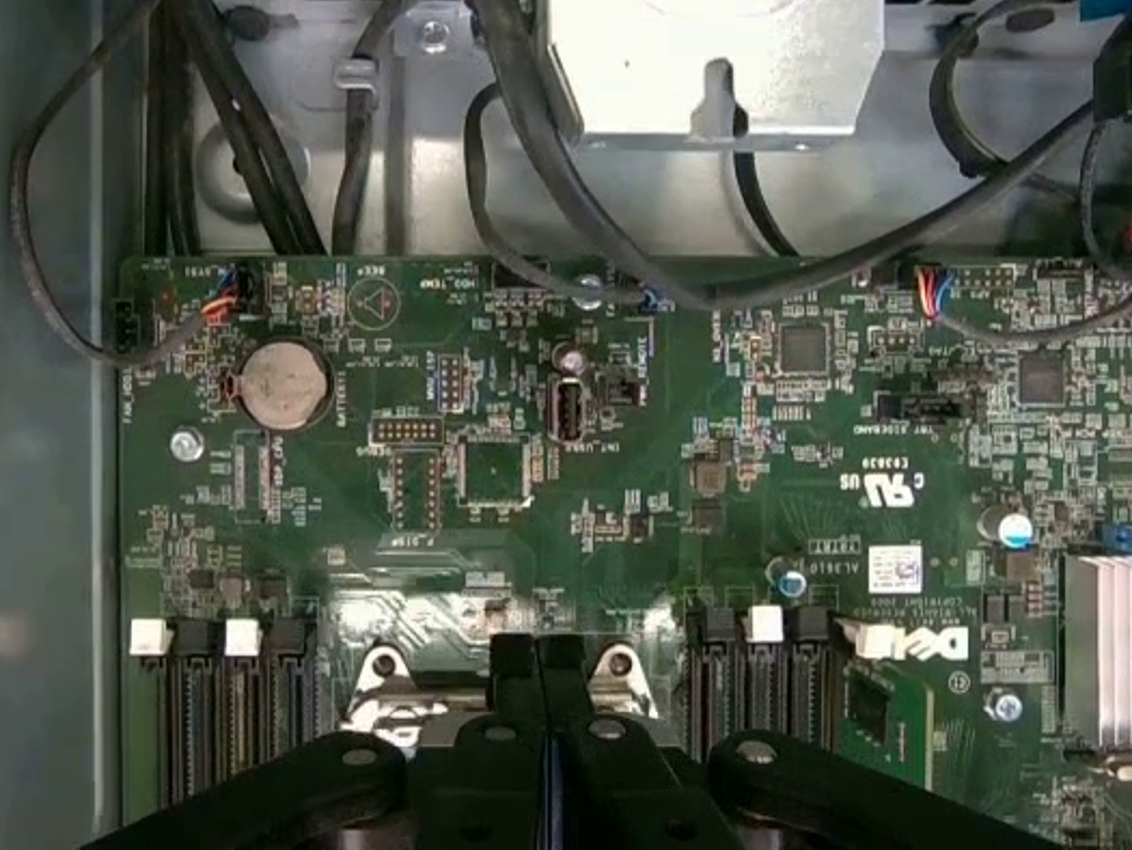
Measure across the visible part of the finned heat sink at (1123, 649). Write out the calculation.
Physical size ≈ 4.5 cm
Edges: (1123, 557), (1123, 747)
Size in the image = 747 - 557 = 190 px
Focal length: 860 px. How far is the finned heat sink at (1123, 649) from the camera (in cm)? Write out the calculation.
Depth = focal length × physical size / size in the image = 860 × 4.5 / 190 = 20.4 cm
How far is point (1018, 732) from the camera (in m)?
0.204
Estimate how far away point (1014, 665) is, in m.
0.204
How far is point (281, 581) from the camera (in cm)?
20.1
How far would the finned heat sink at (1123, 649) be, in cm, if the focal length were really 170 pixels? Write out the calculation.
Depth = focal length × physical size / size in the image = 170 × 4.5 / 190 = 4.0 cm
